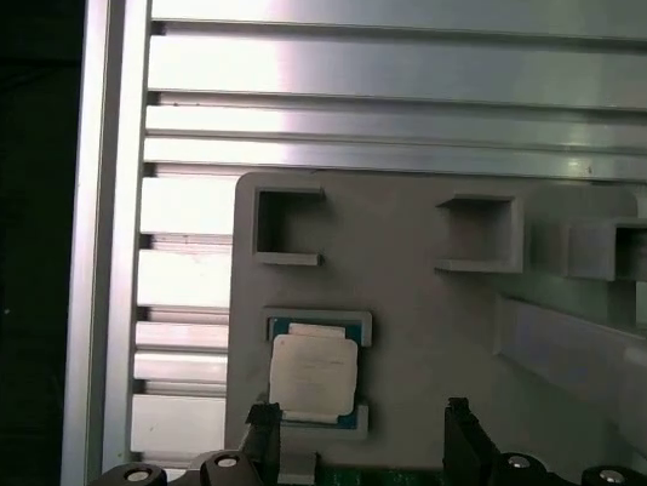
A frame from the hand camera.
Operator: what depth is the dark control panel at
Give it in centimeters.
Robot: not in this picture
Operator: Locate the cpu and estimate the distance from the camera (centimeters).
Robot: x=313, y=377, 24.2 cm
